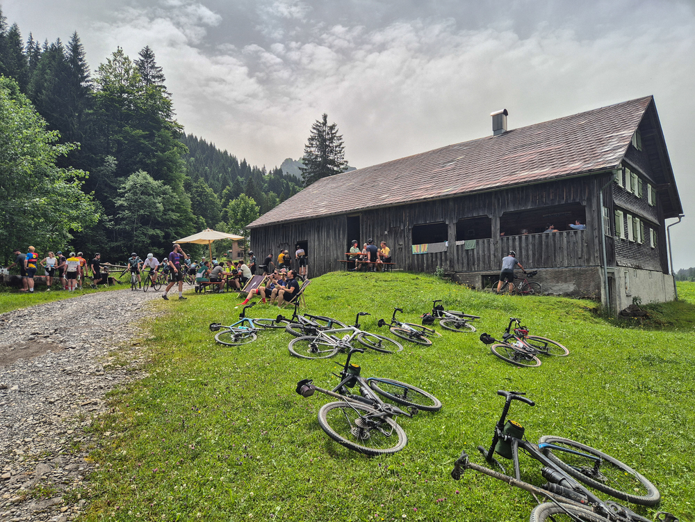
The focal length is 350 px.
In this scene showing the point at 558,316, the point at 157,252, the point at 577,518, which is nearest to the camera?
the point at 577,518

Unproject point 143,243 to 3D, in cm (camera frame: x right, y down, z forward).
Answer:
(-2032, -170, 3456)

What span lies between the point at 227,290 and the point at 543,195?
590 inches

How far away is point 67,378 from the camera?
5.70 meters

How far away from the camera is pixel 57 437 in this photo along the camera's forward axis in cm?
411

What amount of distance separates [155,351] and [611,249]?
16.2m

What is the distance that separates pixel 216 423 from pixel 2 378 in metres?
4.02

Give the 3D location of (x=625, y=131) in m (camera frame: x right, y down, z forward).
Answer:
(11.75, -5.47, 14.65)

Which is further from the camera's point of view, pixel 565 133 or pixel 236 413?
pixel 565 133

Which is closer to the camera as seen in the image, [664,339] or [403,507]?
[403,507]

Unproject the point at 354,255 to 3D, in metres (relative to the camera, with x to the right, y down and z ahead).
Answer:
(0.36, -0.32, 18.70)

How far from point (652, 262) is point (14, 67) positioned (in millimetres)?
59383

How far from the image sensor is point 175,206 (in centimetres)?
3922

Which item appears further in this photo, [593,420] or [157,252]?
[157,252]

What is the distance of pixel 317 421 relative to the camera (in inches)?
177

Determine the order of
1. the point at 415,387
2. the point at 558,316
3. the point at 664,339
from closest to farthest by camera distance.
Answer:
the point at 415,387, the point at 664,339, the point at 558,316

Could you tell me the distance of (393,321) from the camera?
27.7ft

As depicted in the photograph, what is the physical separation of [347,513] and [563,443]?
249 cm

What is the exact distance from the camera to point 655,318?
1419 centimetres

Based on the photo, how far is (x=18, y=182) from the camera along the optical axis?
1750 cm

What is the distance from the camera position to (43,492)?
129 inches

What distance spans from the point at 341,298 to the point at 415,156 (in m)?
15.6

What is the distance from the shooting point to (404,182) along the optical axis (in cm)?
2109
